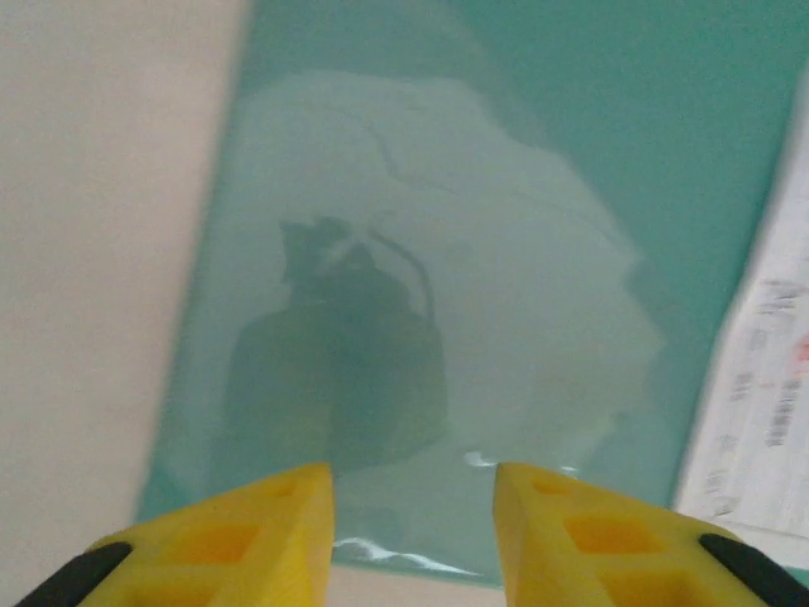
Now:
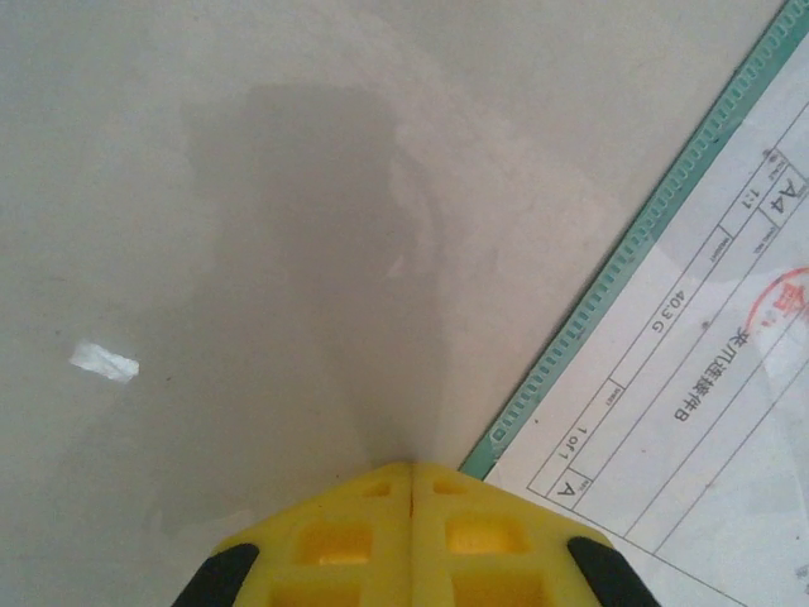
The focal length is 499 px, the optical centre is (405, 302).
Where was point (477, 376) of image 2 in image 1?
[139, 407]
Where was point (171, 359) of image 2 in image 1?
out of view
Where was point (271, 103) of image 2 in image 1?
out of view
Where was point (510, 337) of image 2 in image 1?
[149, 374]
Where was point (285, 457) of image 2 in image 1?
[28, 498]
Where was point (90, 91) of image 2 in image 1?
out of view
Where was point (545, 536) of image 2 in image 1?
on the gripper
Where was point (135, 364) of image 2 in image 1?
out of view
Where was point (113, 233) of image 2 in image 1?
out of view
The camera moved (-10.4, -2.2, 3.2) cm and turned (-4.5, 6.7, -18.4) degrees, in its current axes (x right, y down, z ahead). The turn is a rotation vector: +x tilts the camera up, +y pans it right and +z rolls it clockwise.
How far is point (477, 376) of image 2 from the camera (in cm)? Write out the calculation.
Match in image 1: (139, 407)
Lens distortion: small
Corrected for the turn = (139, 407) rotated by (4.5, -6.7, 18.4) degrees = (47, 269)
Shift in x = 47 − 477 = -430 px
Pixels from centre = 47 − 405 = -358 px
Depth = (focal length × move right − pixels from centre × move ahead) ÷ shift = (499 × (-10.4) − (-358) × 3.2) ÷ (-430) = (-5189.6 − (-1145.6)) ÷ (-430) = -4044 ÷ (-430) = 9.4 cm
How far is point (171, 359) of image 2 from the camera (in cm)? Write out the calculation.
Match in image 1: out of view, so can't triangulate
Depth by eye ≈ 8.1 cm
